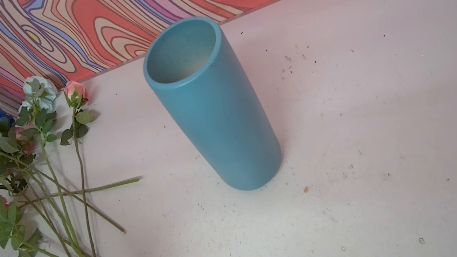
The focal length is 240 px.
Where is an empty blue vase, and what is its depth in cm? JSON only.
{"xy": [217, 112], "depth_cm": 20.2}
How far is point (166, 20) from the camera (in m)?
0.569
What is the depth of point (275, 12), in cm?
48.7
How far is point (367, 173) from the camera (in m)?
0.304
